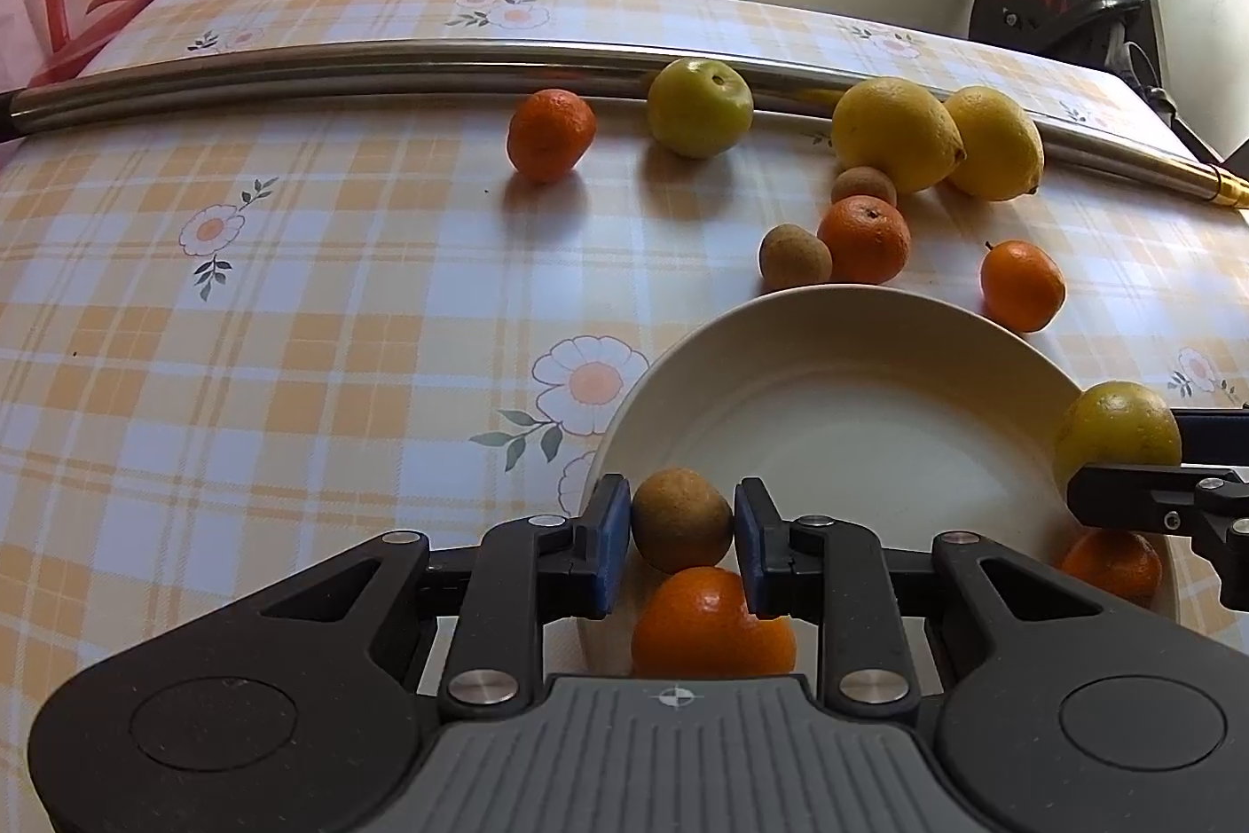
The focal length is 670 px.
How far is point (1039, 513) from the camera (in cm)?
20.6
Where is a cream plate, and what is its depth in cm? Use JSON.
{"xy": [868, 409], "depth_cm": 22.2}
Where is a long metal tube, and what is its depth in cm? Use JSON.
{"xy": [335, 67], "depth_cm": 27.8}
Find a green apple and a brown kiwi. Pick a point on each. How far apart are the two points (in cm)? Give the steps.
Green apple: at (699, 107), depth ≈ 27.2 cm
Brown kiwi: at (681, 520), depth ≈ 14.2 cm
Difference in the image plane ≈ 13.7 cm
Depth difference = 27.2 − 14.2 = 13.0 cm
Total distance = √(difference in the image plane² + depth difference²) = √(13.7² + 13.0²) = 18.9 cm
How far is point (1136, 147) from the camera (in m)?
0.37
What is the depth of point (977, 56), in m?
0.47
